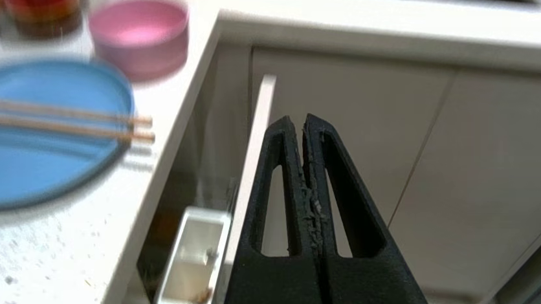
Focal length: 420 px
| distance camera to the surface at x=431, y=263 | 1051 millimetres |
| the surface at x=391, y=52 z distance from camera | 635 millimetres |
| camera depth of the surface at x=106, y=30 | 491 millimetres |
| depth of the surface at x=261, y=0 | 619 millimetres |
